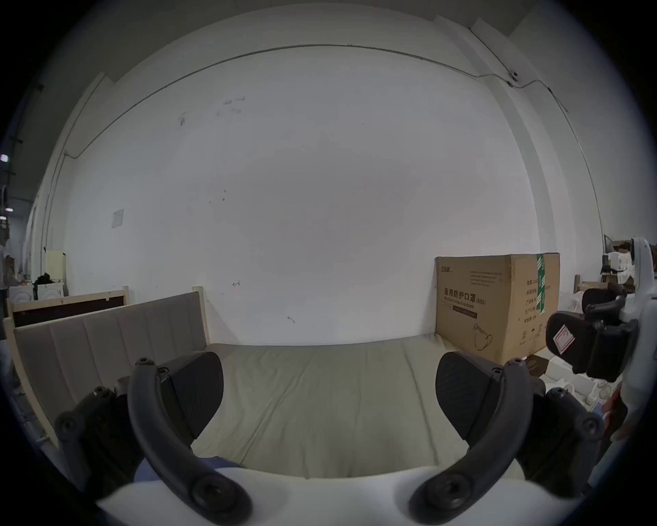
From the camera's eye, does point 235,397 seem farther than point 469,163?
No

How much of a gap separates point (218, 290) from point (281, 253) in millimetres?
476

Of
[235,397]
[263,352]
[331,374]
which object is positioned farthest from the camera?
[263,352]

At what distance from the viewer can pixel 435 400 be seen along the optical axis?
0.492 m

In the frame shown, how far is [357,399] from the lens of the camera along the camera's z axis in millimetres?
577

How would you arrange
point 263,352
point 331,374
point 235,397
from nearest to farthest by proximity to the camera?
1. point 235,397
2. point 331,374
3. point 263,352

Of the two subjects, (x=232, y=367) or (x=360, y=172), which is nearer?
(x=232, y=367)

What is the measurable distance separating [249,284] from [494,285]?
1.270m

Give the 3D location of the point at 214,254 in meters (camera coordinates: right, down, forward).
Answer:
(-0.723, -0.057, 1.100)

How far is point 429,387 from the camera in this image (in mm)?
574

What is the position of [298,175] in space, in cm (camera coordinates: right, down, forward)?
(-18.6, -54.1, 110.8)

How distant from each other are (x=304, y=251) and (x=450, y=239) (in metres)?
0.952

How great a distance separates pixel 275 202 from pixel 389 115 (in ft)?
3.403

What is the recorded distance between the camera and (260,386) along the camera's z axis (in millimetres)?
657

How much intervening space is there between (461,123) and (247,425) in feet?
7.401

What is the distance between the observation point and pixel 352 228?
1.116 meters

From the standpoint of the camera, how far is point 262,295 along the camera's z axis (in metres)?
1.108

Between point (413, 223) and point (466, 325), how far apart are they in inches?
26.52

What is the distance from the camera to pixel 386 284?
3.685ft

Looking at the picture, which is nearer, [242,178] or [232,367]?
[232,367]

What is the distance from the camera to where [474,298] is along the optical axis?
0.766 m

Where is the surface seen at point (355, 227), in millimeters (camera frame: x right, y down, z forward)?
(157, -213, 1116)

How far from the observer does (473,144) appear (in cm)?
109.6
